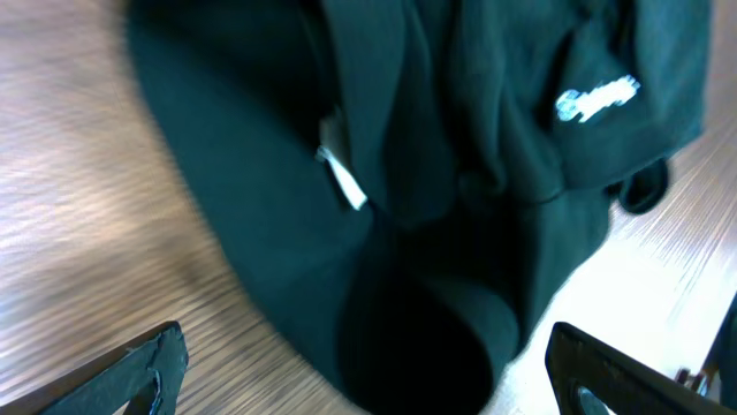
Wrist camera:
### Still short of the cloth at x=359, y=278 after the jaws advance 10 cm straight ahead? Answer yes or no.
no

